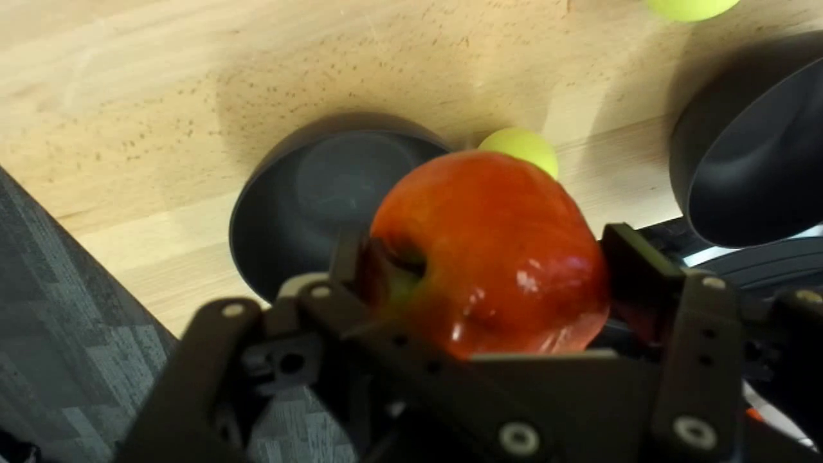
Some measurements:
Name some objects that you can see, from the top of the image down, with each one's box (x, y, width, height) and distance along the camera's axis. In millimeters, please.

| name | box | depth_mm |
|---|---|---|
| black bowl | [670, 32, 153, 216] | 403 |
| black bowl | [229, 113, 220, 189] | 344 |
| yellow ball | [478, 127, 81, 52] | 314 |

